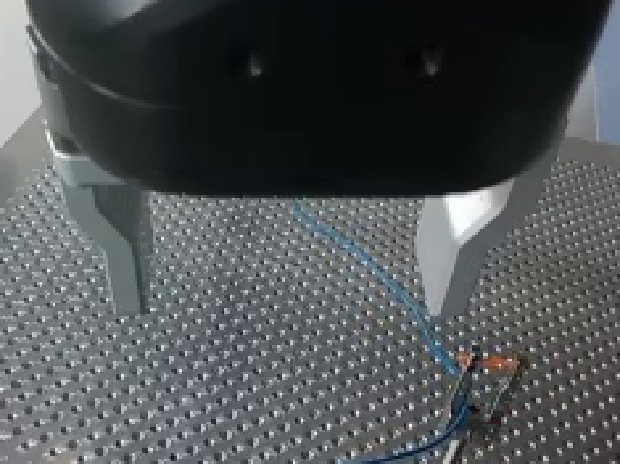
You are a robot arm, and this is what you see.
Of the pair the point at [67, 338] and the point at [244, 278], the one farther out is the point at [244, 278].
The photo places the point at [156, 225] at a depth of 30 inches.
Comparing the point at [11, 38] and the point at [515, 383], the more distant object is the point at [11, 38].
